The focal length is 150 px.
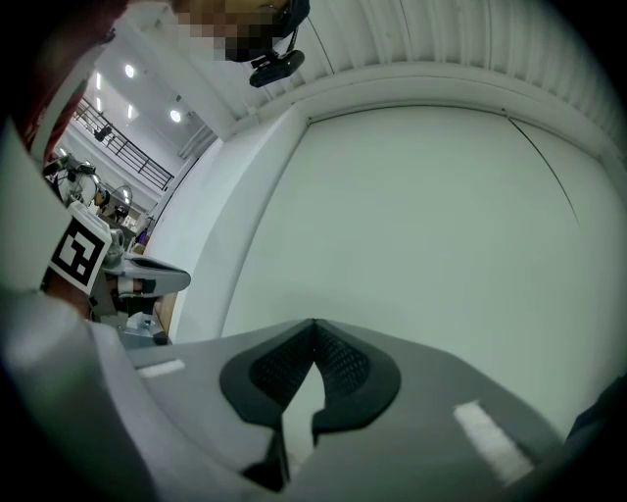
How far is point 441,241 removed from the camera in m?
0.37

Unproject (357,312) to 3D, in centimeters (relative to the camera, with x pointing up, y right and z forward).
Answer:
(-18.5, 12.7, 40.0)

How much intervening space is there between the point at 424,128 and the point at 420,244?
71.5 centimetres

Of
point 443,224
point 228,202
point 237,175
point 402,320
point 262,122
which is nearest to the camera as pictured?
point 402,320

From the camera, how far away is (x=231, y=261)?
647mm

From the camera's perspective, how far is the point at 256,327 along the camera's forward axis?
51.6 centimetres

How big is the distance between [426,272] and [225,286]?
78.6cm

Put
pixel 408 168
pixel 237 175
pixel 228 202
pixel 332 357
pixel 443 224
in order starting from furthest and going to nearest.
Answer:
1. pixel 237 175
2. pixel 228 202
3. pixel 408 168
4. pixel 443 224
5. pixel 332 357

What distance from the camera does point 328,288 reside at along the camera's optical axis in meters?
0.47

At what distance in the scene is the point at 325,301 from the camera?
0.45 m

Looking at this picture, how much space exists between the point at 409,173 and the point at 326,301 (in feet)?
1.94

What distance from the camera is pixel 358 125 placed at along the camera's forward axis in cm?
78.5

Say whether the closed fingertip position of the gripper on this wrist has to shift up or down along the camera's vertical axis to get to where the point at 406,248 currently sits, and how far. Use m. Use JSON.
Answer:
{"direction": "up", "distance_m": 0.053}

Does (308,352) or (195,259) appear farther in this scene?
(195,259)

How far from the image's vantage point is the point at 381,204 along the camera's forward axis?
0.50 metres

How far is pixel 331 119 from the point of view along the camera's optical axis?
3.159ft

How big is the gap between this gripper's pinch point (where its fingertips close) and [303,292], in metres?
0.40

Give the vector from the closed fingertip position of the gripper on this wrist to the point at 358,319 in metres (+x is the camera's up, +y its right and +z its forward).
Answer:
(-0.150, 0.135, 0.285)

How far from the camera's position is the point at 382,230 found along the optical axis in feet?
1.52

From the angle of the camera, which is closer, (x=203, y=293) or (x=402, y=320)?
(x=402, y=320)

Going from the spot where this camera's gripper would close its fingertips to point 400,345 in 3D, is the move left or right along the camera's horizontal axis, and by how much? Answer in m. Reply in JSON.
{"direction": "right", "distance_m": 0.053}

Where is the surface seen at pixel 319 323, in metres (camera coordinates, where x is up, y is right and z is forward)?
(-0.054, 0.005, 0.099)

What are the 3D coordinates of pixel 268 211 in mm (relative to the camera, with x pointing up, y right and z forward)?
(199, -237, 757)

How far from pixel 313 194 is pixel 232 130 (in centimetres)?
173.1

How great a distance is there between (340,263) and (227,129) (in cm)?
210.4

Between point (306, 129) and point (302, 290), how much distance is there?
1266 millimetres

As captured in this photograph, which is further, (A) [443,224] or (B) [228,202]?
(B) [228,202]
